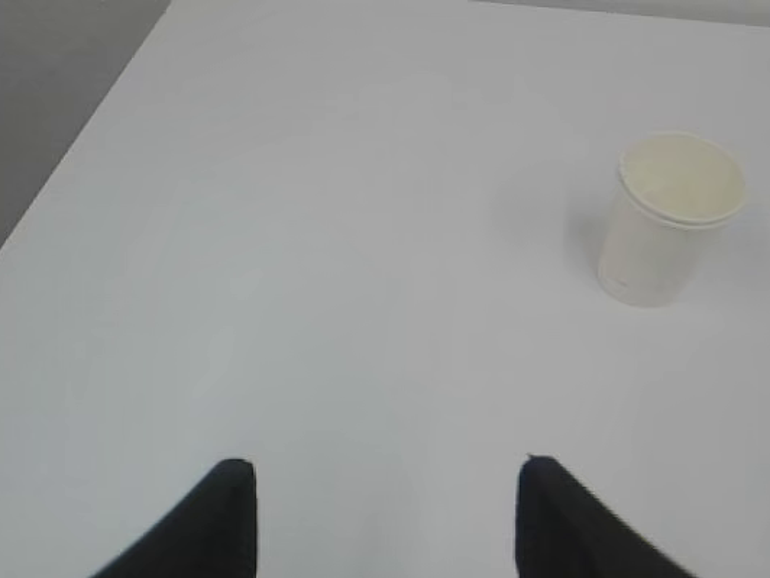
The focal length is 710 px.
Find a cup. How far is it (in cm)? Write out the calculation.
Position in the image: (682, 184)
Edge pixels: (656, 306), (691, 135)
Span in the image = √((691 - 656)² + (306 - 135)²) = 175 px
Real span ≈ 10.2 cm
Distance from the camera = focal length · real span / span in the image = 710 · 10.2 / 175 = 41.4 cm
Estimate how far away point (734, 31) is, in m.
0.65
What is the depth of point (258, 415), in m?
0.40
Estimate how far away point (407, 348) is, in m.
0.43
